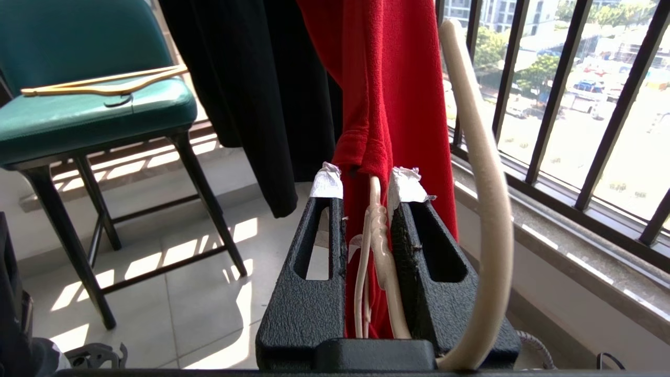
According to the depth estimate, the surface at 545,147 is 0.782 m from the camera.
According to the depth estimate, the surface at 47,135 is 0.722 m from the camera.
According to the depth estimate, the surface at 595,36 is 0.646 m from the camera.
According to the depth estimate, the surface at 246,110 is 0.431 m from the camera.
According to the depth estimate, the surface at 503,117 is 0.868 m from the camera.
